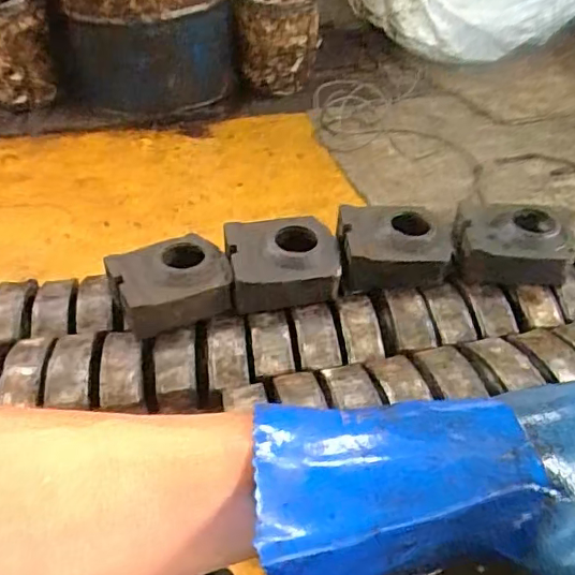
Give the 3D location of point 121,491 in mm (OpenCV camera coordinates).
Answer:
(-69, 86, 250)

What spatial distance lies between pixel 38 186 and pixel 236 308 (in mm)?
1070

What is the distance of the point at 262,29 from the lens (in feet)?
6.698

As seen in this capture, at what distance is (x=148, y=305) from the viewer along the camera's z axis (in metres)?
0.966

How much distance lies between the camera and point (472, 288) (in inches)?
41.16

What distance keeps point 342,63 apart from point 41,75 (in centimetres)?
125.6

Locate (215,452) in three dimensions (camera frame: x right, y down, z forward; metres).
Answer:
(-0.032, 0.072, 0.261)

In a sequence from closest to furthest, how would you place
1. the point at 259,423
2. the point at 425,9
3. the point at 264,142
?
the point at 259,423, the point at 264,142, the point at 425,9

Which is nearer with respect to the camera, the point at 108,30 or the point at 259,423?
the point at 259,423

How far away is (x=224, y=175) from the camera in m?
1.866

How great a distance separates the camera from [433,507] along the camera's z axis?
23.5 cm

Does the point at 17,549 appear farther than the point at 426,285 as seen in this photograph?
No

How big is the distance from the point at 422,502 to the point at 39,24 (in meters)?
2.222

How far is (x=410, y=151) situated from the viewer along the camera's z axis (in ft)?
6.352

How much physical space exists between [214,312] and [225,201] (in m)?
0.751

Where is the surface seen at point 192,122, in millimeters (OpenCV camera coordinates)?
(-353, -611, 2214)

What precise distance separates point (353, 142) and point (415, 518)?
1.788 m

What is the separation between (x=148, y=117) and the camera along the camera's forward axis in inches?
78.96

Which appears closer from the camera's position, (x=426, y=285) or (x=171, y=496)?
(x=171, y=496)

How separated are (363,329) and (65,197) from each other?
1.128 meters

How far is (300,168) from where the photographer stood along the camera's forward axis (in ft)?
6.036

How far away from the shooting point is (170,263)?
3.336 feet

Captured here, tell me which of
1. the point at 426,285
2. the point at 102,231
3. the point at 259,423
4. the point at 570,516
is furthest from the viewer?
the point at 102,231
